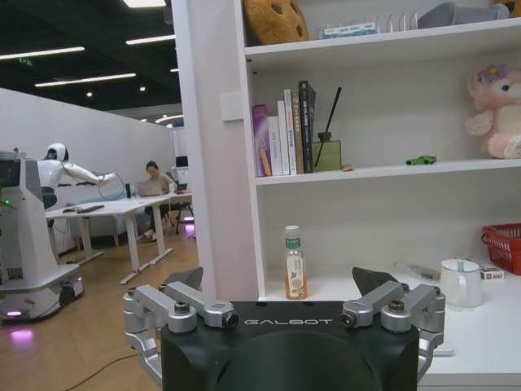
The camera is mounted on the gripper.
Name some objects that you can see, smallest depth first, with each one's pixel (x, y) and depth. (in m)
white table: [484, 340]; 0.652 m
white mug: [461, 282]; 0.771 m
brown plush toy: [271, 21]; 0.827 m
book: [307, 94]; 0.893 m
book: [287, 93]; 0.894 m
book: [295, 94]; 0.895 m
book: [281, 107]; 0.904 m
green toy car: [422, 160]; 0.914 m
book: [273, 121]; 0.914 m
book: [260, 116]; 0.919 m
pink plush toy: [496, 90]; 0.923 m
small white box: [488, 273]; 0.925 m
red plastic basket: [503, 242]; 0.949 m
green glass diffuser bottle: [326, 153]; 0.970 m
white table: [126, 208]; 3.473 m
laptop: [145, 188]; 4.665 m

